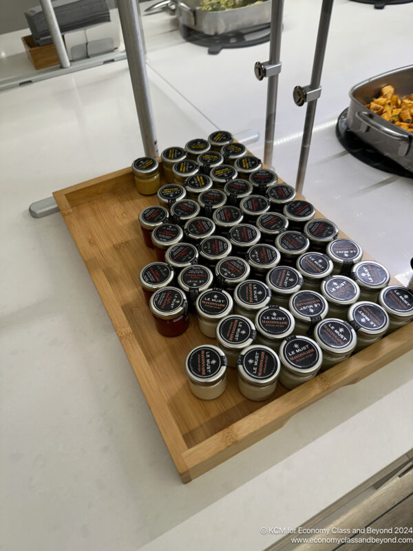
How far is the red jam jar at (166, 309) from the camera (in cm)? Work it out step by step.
Opposite edges: (169, 286), (169, 337)
True span ≈ 6.7 cm
Span in the image = 337 − 286 = 51 px
Focal length ≈ 440 px
Depth = focal length × true span / span in the image = 440 × 6.7 / 51 = 57.8 cm
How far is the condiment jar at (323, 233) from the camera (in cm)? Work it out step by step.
Opposite edges: (303, 231), (338, 231)
True span ≈ 5.3 cm
Span in the image = 338 − 303 = 35 px
Depth = focal length × true span / span in the image = 440 × 5.3 / 35 = 66.6 cm
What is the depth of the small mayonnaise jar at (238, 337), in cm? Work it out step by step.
Opposite edges: (233, 314), (233, 367)
True span ≈ 6.5 cm
Span in the image = 367 − 314 = 53 px
Depth = focal length × true span / span in the image = 440 × 6.5 / 53 = 54.0 cm
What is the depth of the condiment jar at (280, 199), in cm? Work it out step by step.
Opposite edges: (265, 194), (296, 194)
True span ≈ 5.0 cm
Span in the image = 296 − 265 = 31 px
Depth = focal length × true span / span in the image = 440 × 5.0 / 31 = 71.0 cm
